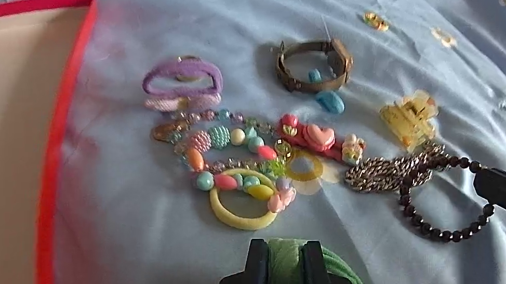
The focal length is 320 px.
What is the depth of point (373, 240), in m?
0.17
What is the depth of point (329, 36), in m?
0.27
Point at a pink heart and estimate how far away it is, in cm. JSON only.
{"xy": [320, 138], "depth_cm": 19.7}
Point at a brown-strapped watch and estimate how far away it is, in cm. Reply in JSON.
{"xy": [340, 61], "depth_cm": 24.1}
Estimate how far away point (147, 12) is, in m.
0.24
